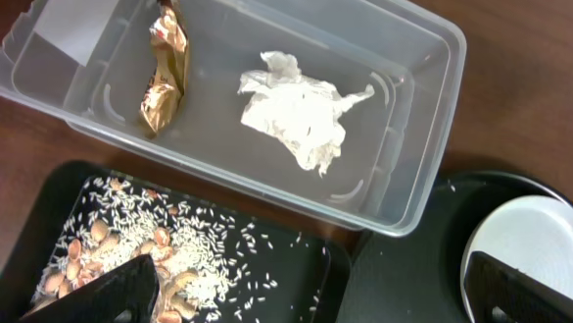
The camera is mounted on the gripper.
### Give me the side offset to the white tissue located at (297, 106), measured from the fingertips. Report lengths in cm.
1.5 centimeters left

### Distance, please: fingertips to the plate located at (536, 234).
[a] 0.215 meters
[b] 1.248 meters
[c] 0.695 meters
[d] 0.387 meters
d

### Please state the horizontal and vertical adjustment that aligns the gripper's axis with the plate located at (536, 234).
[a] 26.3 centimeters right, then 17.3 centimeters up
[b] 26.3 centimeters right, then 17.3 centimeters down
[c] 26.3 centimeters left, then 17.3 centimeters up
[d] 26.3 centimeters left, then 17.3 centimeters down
b

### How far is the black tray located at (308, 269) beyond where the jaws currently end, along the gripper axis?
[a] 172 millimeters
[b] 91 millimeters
a

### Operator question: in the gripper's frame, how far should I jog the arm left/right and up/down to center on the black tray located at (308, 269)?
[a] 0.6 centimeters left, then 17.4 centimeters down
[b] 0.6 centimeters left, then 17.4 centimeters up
a

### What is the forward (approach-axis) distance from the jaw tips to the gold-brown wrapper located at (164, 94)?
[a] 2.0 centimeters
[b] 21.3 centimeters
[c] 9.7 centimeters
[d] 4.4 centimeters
b

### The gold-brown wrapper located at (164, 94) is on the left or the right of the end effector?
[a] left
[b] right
a

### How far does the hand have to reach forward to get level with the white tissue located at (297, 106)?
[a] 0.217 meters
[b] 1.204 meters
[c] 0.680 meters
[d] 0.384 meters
a

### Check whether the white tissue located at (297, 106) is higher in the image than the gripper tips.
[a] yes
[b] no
a

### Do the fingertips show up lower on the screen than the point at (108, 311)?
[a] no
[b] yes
a

